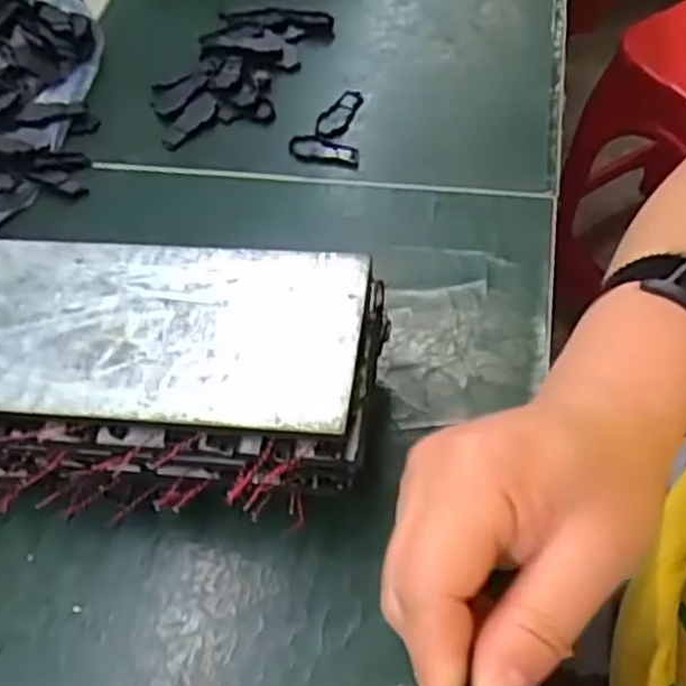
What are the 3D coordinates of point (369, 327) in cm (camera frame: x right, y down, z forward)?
(1.0, -0.5, 29.6)

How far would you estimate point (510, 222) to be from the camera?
0.402m

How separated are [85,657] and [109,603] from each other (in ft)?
0.065

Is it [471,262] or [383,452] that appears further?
[471,262]

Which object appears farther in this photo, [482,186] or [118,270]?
[482,186]

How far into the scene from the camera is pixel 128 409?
27.5 centimetres

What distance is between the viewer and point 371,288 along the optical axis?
302 mm

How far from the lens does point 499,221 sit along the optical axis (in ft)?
1.323

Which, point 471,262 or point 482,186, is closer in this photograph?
point 471,262

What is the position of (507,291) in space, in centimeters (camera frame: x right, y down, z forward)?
(7.3, -2.2, 34.9)

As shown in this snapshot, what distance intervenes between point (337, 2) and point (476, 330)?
28.5 cm

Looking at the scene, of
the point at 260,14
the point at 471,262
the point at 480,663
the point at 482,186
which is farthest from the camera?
the point at 260,14

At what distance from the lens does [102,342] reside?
295mm

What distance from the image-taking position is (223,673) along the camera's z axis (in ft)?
0.911

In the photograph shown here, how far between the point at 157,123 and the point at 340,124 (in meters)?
0.105

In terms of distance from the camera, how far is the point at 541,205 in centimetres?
39.6

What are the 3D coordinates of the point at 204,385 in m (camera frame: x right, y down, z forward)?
(-0.048, 0.015, 0.280)

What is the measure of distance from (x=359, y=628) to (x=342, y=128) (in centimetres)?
27.4

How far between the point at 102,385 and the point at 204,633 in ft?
0.316

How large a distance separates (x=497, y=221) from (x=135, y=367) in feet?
0.673

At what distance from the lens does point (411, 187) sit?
1.361ft

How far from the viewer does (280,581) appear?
0.964 feet

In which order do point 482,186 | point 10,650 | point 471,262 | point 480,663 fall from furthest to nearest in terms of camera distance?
point 482,186 > point 471,262 > point 10,650 > point 480,663
